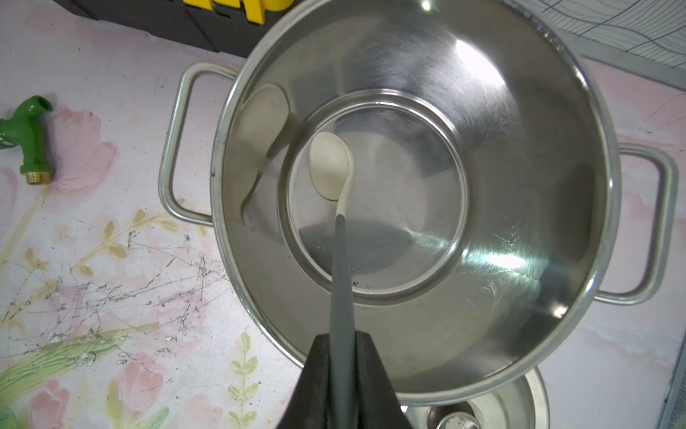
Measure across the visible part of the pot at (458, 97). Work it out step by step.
Real size ≈ 26.3 cm
Edges: (250, 315), (578, 57)
Size in pixels = √((578 − 250)² + (315 − 57)²) = 417 px
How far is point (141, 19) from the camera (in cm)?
29.0
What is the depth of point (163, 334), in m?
0.326
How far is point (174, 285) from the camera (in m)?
0.326
